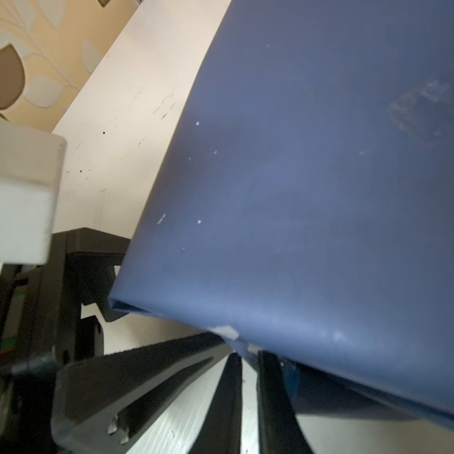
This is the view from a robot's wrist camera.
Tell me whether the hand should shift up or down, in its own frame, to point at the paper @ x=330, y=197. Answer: up
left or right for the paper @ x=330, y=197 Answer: right
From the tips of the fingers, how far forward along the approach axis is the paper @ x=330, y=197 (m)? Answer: 0.009
